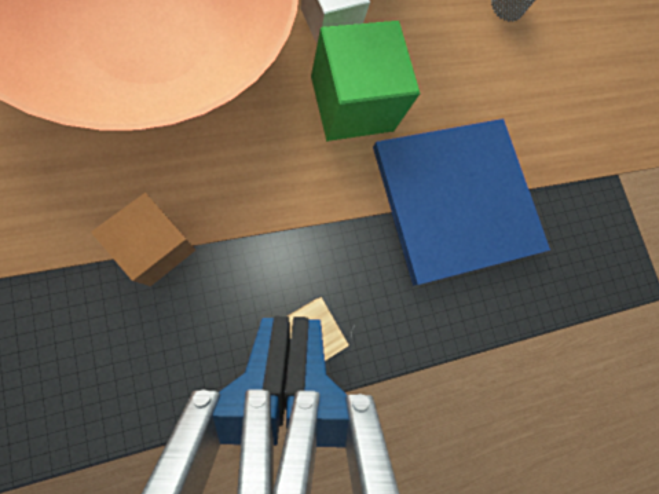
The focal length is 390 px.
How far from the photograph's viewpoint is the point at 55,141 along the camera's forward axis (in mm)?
221

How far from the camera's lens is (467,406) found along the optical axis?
3.232ft

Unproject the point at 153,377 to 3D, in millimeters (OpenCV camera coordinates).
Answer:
(-95, 70, 209)

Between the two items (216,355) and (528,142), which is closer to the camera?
(216,355)

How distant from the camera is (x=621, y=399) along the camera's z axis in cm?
105.9

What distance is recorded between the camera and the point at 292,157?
0.24 m

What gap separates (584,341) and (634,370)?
0.16m

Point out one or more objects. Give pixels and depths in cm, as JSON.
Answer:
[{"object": "bowl", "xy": [125, 44], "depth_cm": 23.4}, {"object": "block", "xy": [362, 79], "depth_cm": 20.9}, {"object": "cube", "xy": [143, 241], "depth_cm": 18.9}, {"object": "tile", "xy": [458, 200], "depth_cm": 24.8}]

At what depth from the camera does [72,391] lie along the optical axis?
0.661ft

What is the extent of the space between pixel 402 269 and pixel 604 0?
0.28 metres

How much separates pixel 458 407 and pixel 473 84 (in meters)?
0.90

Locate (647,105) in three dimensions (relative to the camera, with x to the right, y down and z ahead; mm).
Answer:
(241, -108, 299)

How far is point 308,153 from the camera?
0.25 metres

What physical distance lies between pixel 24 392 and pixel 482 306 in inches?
10.27

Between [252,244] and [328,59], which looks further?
[252,244]

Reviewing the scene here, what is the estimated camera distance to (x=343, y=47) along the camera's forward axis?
211 mm

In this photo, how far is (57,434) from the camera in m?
0.20

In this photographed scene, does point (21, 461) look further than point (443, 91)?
No
